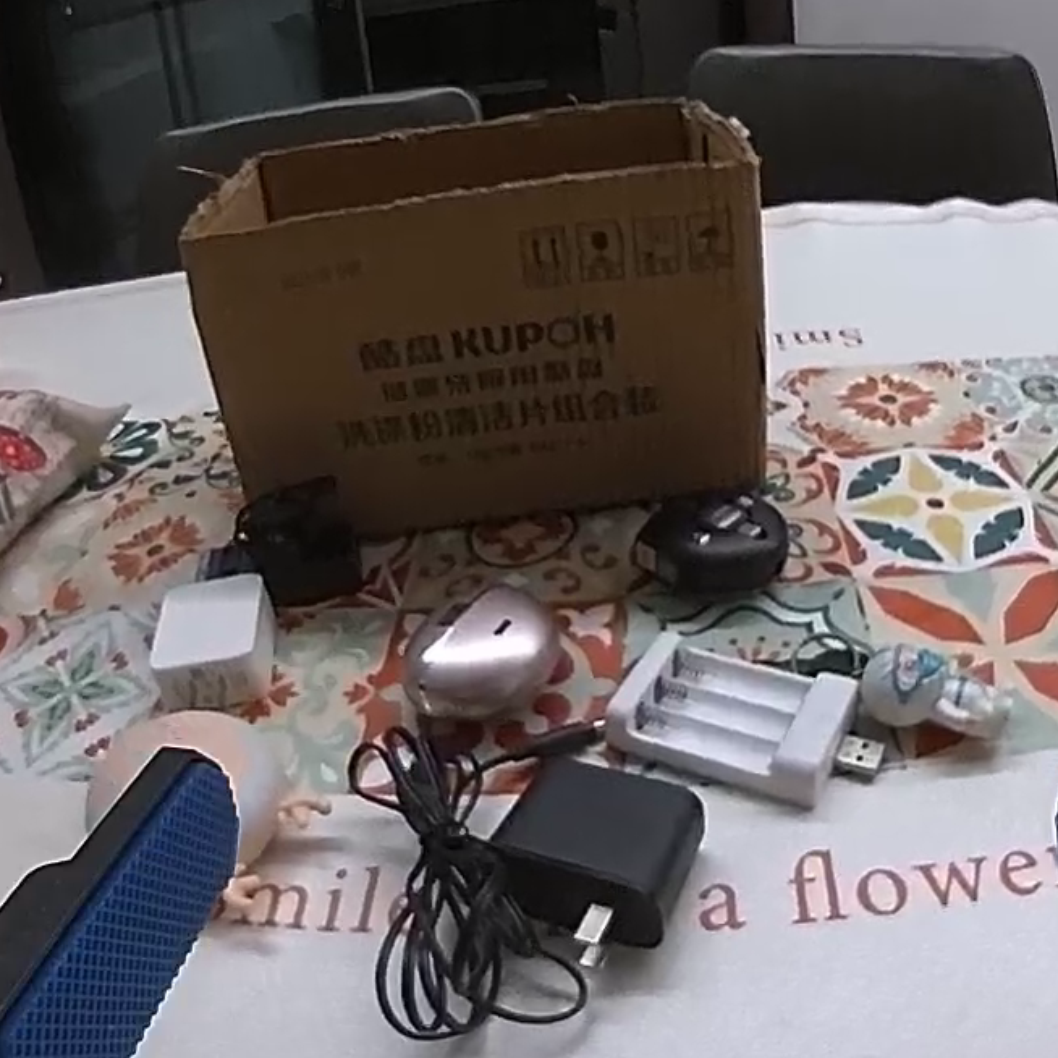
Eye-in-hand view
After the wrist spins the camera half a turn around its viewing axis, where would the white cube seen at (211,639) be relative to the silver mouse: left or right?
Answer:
Right
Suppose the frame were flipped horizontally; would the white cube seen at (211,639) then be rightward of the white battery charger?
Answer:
Yes
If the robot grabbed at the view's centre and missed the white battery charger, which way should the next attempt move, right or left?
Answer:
Right
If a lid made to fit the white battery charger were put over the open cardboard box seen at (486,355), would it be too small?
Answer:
Yes
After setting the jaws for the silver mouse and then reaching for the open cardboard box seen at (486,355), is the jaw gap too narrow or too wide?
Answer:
Too narrow
